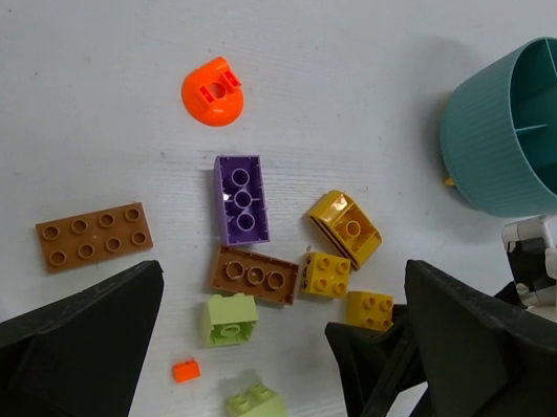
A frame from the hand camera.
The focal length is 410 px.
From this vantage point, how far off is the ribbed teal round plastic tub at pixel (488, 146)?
33.0 centimetres.
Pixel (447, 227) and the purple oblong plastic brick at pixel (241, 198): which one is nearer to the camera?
The purple oblong plastic brick at pixel (241, 198).
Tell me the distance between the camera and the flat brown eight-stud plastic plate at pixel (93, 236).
26.2 centimetres.
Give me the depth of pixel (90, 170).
27.9 centimetres.
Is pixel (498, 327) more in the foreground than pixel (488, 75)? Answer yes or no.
Yes.
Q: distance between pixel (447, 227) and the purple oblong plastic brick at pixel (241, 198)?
21.0 centimetres.
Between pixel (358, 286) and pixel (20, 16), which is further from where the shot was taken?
Pixel (358, 286).
